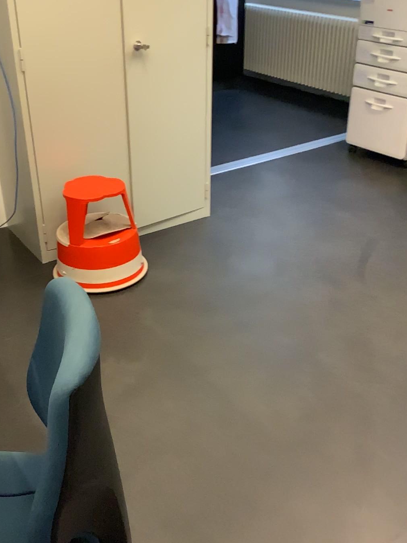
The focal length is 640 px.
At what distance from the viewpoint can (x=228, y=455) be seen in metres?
1.98

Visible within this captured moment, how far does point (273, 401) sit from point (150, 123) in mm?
1550

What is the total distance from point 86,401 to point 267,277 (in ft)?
6.45

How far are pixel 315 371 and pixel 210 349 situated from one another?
0.40 meters

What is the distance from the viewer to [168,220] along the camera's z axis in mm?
3405

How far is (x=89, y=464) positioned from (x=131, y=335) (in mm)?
1426

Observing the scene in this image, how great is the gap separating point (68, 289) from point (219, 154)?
3461mm

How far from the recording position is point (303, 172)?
13.7 ft

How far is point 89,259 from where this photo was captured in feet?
9.15

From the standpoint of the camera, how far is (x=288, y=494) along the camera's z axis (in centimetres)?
185

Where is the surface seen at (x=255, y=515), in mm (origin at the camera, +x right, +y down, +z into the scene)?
(143, 673, 1782)

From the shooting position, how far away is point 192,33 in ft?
9.98

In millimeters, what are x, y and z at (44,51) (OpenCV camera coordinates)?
(-667, -923, 2639)

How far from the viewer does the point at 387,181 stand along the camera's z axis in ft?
13.2

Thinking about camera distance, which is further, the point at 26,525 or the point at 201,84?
the point at 201,84

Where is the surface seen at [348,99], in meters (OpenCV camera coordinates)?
(0.98, -1.15, 4.33)

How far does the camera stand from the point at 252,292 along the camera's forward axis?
2.84 m

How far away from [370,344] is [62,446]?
1788 mm

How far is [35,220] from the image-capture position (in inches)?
120
